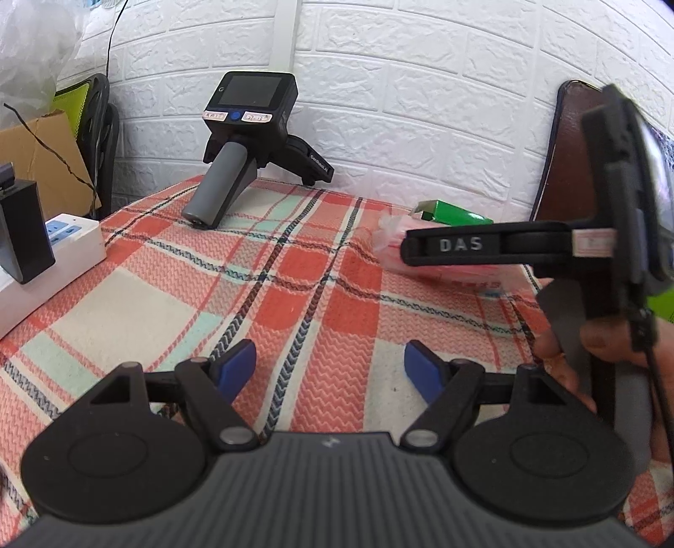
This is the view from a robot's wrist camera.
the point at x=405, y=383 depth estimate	150 mm
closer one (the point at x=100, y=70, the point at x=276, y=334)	the point at x=276, y=334
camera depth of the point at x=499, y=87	315 mm
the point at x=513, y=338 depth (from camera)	188 mm
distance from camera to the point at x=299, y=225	288 mm
